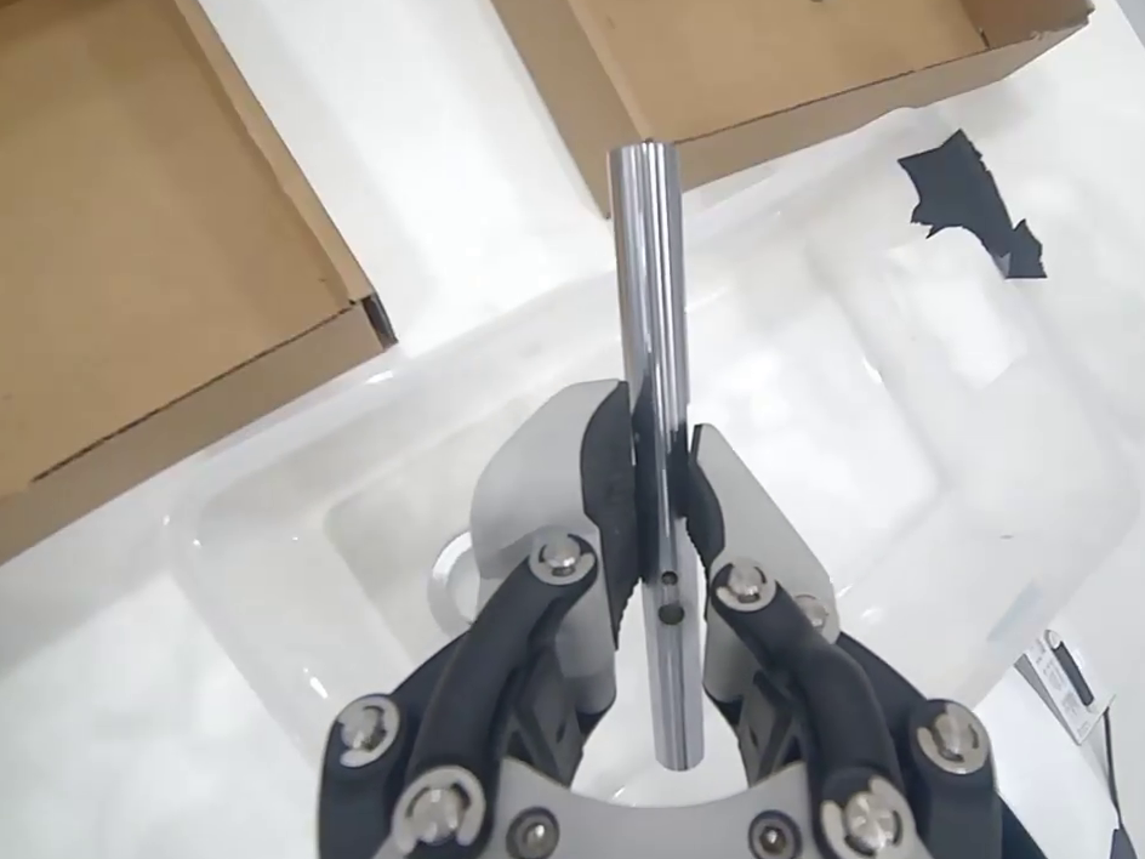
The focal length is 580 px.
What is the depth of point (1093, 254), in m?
0.40
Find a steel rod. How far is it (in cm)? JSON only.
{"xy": [647, 276], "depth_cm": 11.9}
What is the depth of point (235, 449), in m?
0.23
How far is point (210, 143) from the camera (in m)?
0.23
